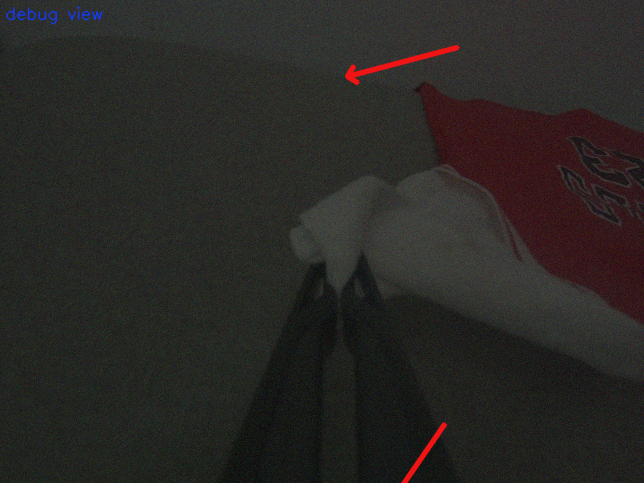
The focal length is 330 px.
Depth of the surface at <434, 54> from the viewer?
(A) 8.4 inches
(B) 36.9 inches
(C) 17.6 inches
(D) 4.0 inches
C
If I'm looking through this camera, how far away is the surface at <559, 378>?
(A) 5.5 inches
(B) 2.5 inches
A
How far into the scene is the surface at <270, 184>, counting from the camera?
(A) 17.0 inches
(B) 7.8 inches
B
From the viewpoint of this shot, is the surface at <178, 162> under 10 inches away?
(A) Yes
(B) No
A
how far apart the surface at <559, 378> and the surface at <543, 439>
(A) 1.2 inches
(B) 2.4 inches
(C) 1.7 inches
A
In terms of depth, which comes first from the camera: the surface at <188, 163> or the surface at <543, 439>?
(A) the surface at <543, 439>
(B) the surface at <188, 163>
A
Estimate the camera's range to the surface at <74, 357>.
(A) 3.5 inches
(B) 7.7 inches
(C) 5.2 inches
C
